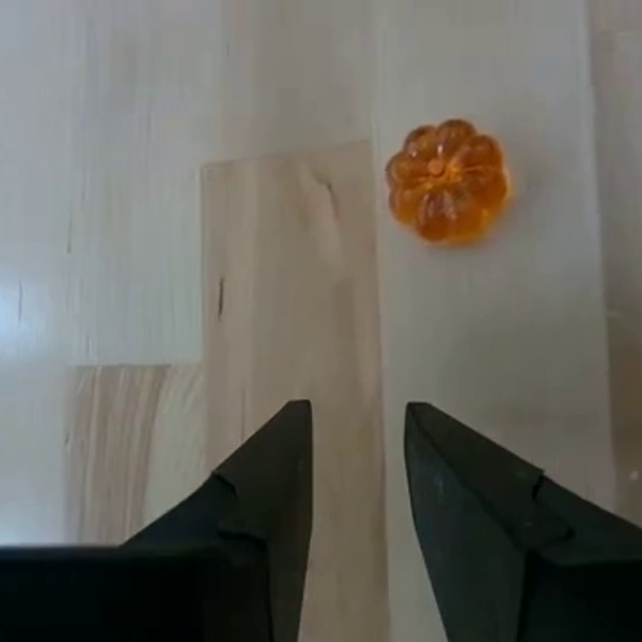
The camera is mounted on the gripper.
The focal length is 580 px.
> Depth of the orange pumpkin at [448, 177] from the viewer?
11.0 centimetres.
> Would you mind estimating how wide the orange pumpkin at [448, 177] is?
2.3 centimetres.
